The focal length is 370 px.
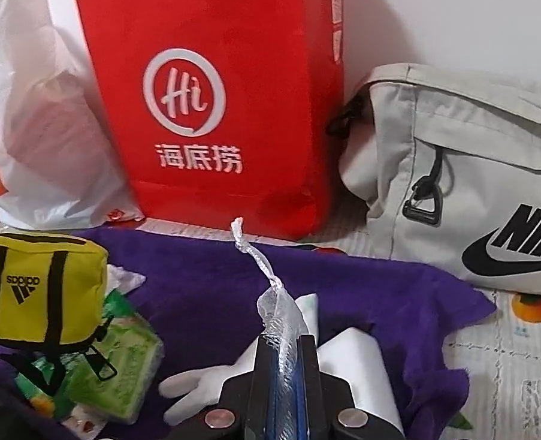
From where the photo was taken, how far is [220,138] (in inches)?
12.77

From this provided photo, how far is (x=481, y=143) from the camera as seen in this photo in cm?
24.4

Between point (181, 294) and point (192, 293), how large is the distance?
10mm

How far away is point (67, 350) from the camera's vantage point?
0.603ft

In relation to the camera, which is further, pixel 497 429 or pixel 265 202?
pixel 265 202

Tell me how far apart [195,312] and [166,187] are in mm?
150

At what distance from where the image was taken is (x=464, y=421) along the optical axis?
20.7cm

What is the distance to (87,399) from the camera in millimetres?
214

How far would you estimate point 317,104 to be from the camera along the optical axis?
11.68 inches

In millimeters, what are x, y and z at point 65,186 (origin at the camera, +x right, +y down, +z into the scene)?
(-238, -43, 382)

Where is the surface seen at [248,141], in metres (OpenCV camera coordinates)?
(-0.019, -0.068, 0.317)

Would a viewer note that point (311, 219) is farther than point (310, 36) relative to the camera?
Yes

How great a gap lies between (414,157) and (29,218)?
0.440 m

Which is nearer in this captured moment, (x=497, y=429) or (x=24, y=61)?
(x=497, y=429)

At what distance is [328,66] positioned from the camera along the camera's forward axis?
0.993 ft

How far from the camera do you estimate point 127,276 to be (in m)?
0.337

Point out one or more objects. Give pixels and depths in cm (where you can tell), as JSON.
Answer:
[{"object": "grey Nike bag", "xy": [517, 180], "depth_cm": 23.7}, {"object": "clear bubble-wrap bag", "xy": [278, 318]}]

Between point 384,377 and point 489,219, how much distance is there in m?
0.155
